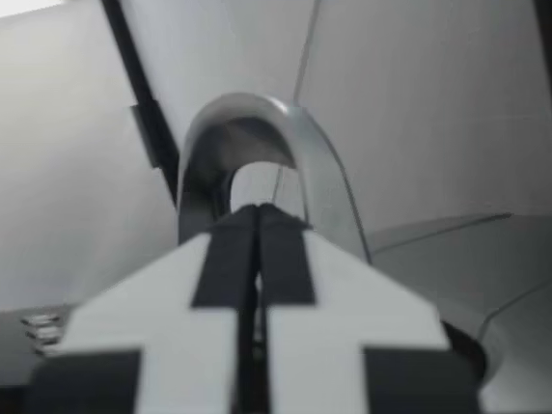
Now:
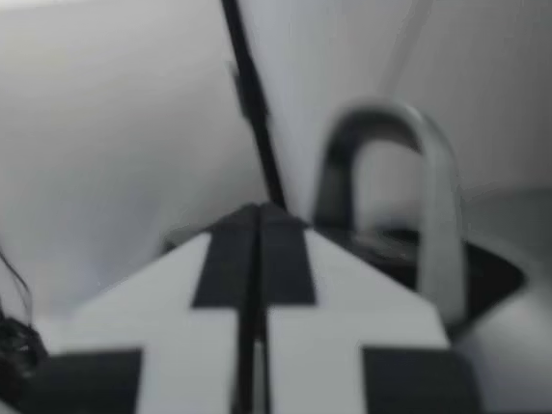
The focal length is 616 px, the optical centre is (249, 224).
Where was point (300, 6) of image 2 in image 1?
[195, 35]
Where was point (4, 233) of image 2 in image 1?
out of view
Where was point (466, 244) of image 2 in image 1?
hidden
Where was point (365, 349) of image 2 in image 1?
on the gripper
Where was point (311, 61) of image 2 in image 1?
[213, 95]
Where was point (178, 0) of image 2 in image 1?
[67, 44]
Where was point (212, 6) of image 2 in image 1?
[107, 48]
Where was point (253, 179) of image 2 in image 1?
[170, 234]
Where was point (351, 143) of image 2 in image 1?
[215, 172]
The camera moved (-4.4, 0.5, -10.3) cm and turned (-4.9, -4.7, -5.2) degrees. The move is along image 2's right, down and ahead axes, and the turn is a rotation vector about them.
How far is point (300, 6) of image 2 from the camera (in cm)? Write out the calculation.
Match in image 1: (195, 35)
Lens distortion: small
With the camera's turn undone = (195, 35) rotated by (4.9, 4.7, 5.2) degrees = (265, -26)
Shift in x = 265 - 300 = -35 px
Pixels from centre = 265 - 249 = 16 px
Depth = (focal length * move right - pixels from centre * move ahead) / shift = (616 * (-4.4) - 16 * (-10.3)) / (-35) = (-2710.4 - (-164.8)) / (-35) = -2545.6 / (-35) = 72.7 cm
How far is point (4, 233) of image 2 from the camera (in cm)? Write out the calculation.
Match in image 1: out of view, so can't triangulate
Depth ~ 95.0 cm
